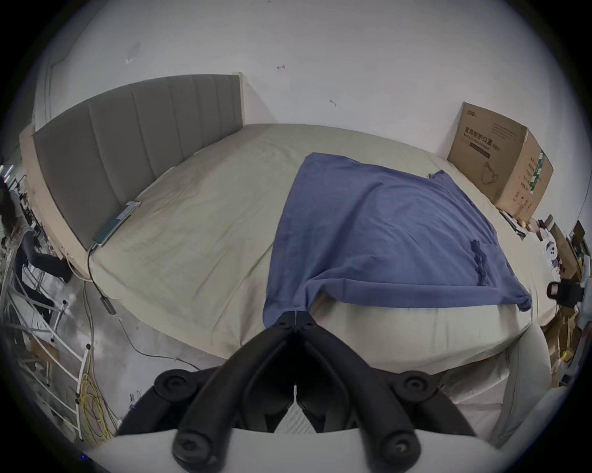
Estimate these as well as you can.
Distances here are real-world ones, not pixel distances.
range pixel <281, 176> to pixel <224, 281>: 306 mm.
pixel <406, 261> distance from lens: 239 mm.
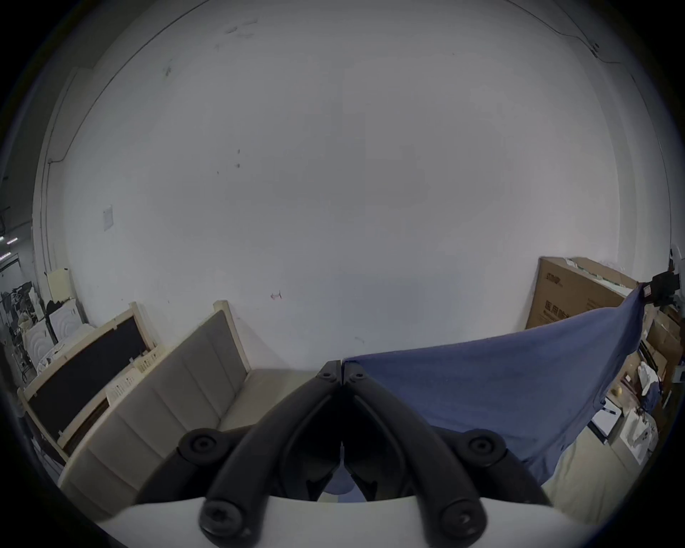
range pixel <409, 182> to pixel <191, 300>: 1150 mm.
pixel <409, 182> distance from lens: 655 mm.
